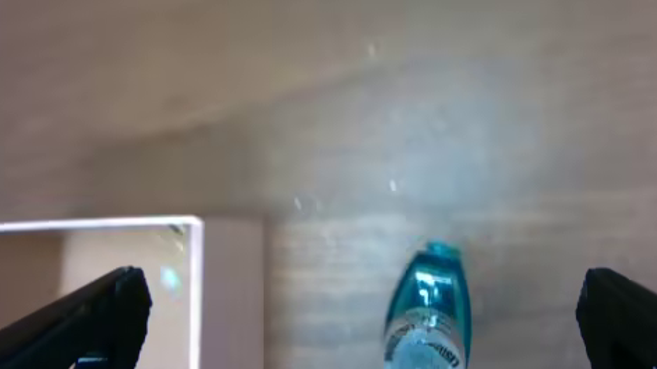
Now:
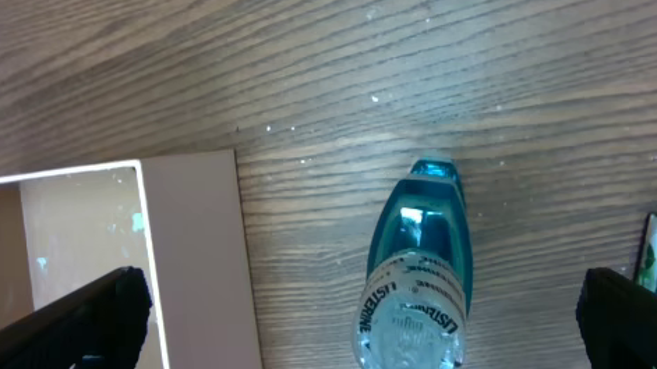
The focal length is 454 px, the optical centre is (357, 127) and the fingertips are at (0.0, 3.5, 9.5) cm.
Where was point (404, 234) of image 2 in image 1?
[418, 295]
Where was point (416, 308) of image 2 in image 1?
[428, 345]
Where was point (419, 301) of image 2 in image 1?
[431, 339]
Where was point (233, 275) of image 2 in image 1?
[252, 331]
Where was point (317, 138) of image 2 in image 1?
[340, 217]
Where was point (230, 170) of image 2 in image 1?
[259, 239]
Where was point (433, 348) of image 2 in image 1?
out of view
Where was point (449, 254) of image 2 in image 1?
[453, 314]
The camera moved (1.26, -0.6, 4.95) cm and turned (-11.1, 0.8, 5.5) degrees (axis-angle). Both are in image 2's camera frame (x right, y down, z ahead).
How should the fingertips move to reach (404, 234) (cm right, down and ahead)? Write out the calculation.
Match in image 1: (418, 295)
Lens distortion: small
Without the rotation = (418, 295) rotated by (11.1, -0.8, -5.5) degrees = (420, 195)
Disparity in y = 195 − 234 = -39 px
Pixels from centre = 195 − 127 = 68 px
Depth = (focal length × move down − pixels from centre × move ahead) / disparity = (454 × (-0.6) − 68 × 4.95) / (-39) = (-272.4 − 336.6) / (-39) = -609 / (-39) = 15.6 cm
Right of the camera = (x − centre x) × depth / focal length = (404 − 357) × 15.6 / 454 = 1.6 cm
Down from the camera = (y − centre y) × depth / focal length = (234 − 127) × 15.6 / 454 = 3.7 cm
From the fingertips = (right, down, depth) − fingertips = (1.6, 3.7, 15.6) − (0.0, 3.5, 9.5) = (1.6, 0.2, 6.1) cm
Between the fingers? no
